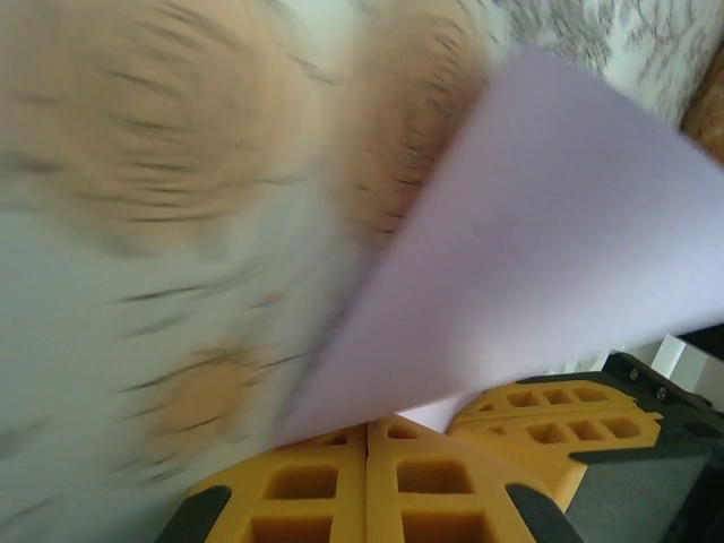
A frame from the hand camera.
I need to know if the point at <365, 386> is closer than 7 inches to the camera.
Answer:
yes
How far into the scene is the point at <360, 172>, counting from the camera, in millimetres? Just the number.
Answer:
67
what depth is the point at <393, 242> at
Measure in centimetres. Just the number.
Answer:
8.0
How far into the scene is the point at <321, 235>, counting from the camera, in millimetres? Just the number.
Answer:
66
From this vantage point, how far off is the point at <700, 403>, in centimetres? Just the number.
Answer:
15.7
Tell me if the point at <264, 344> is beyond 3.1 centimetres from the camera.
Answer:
yes
